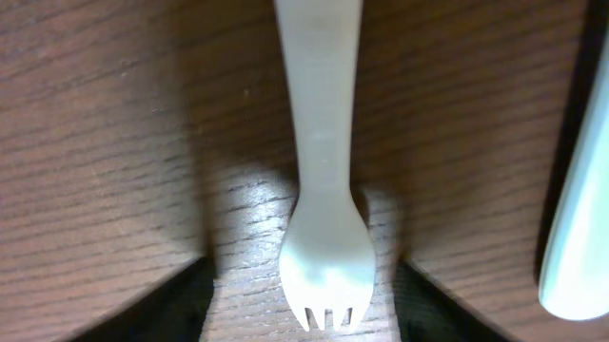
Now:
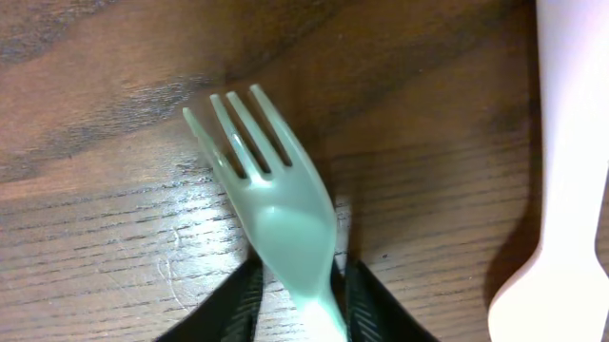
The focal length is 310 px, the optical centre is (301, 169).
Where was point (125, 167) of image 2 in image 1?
out of view
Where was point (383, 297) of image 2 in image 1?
on the gripper
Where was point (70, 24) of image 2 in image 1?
out of view
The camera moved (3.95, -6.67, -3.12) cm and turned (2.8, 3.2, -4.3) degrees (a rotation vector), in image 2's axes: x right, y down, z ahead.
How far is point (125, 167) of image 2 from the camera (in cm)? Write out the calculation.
Match in image 1: out of view, so can't triangulate
Estimated depth ≈ 8.2 cm
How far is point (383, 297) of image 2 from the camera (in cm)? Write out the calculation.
Match in image 1: it moves with the camera, so can't triangulate
Estimated depth ≈ 6.8 cm
